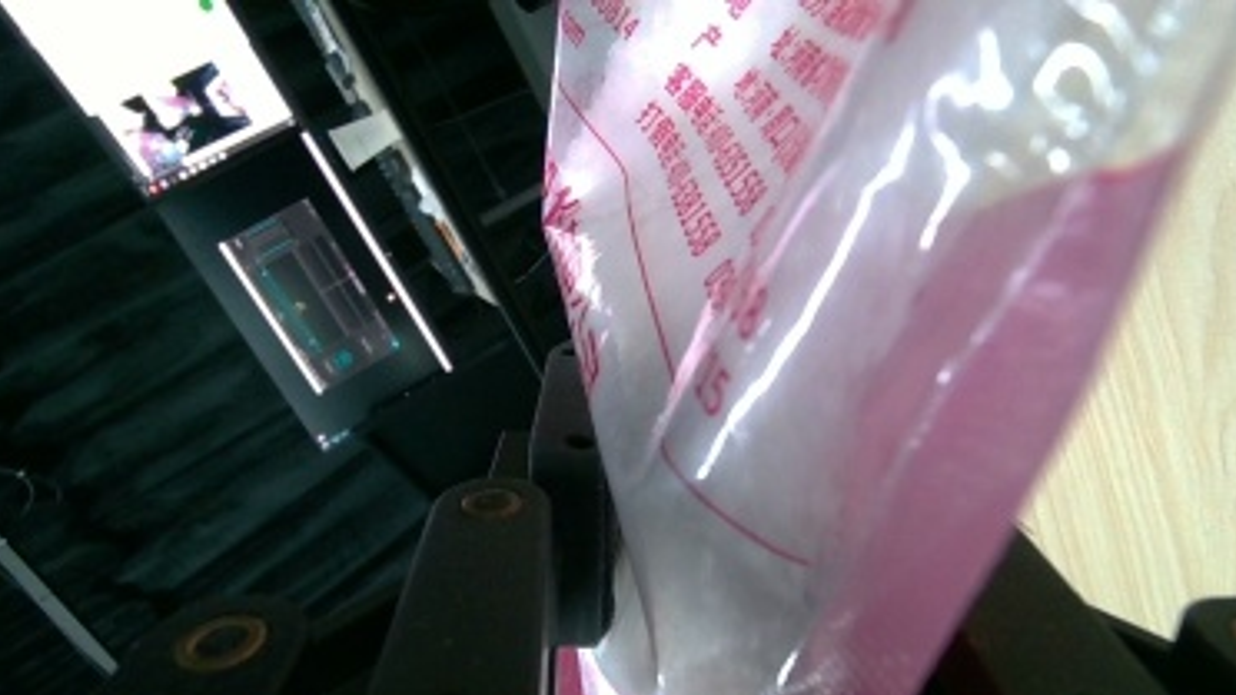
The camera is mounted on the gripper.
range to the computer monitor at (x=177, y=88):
158.1 cm.
